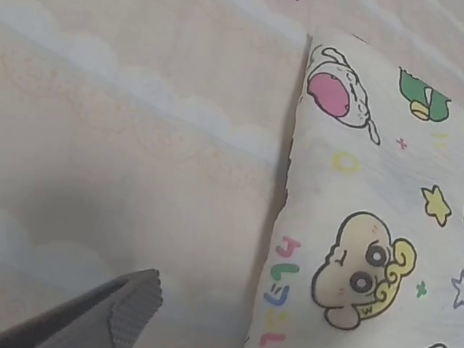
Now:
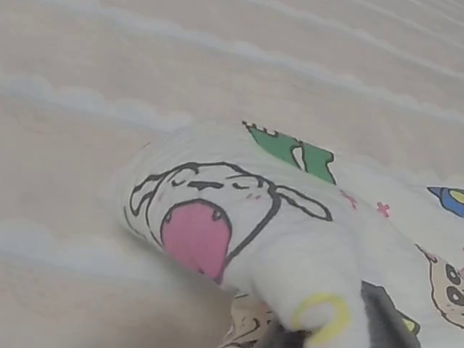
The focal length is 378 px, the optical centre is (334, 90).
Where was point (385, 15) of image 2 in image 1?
out of view
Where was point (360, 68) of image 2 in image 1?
out of view
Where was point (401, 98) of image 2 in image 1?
out of view
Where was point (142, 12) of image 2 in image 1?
[424, 37]
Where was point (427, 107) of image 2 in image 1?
out of view
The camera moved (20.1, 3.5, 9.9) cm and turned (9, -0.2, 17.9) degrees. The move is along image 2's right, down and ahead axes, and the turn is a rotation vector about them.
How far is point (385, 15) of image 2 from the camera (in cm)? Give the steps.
Match in image 1: out of view, so can't triangulate
Depth by eye ≈ 42.9 cm
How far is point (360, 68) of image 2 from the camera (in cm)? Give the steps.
Match in image 1: out of view, so can't triangulate
Depth by eye ≈ 31.9 cm
